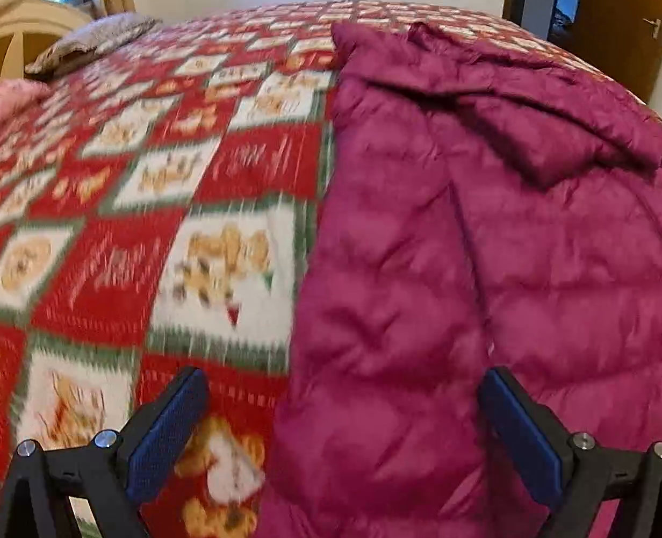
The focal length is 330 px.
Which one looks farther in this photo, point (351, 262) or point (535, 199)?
point (535, 199)

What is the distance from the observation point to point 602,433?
0.262 feet

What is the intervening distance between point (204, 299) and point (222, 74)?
37.4 centimetres

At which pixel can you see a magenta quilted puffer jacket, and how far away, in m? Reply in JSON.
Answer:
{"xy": [528, 252], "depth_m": 0.129}

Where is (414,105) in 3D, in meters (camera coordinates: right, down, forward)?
(0.057, -0.114, 0.204)

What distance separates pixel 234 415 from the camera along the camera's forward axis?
0.363 ft

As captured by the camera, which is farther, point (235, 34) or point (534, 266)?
point (235, 34)

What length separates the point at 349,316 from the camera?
109 millimetres

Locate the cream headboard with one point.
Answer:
(18,43)

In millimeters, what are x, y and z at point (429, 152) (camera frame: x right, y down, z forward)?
(53, -63, 167)

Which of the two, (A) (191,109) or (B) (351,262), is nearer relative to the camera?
(B) (351,262)

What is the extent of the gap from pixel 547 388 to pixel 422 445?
5.5 cm

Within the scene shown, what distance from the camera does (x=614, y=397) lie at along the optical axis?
0.086 metres

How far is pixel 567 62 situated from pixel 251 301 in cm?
80.1

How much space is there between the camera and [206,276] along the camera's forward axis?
0.151m

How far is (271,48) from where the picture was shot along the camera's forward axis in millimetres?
450

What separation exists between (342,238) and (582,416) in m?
0.119

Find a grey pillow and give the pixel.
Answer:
[93,40]

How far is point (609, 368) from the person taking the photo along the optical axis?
0.094 meters

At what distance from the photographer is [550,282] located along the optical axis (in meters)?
0.121
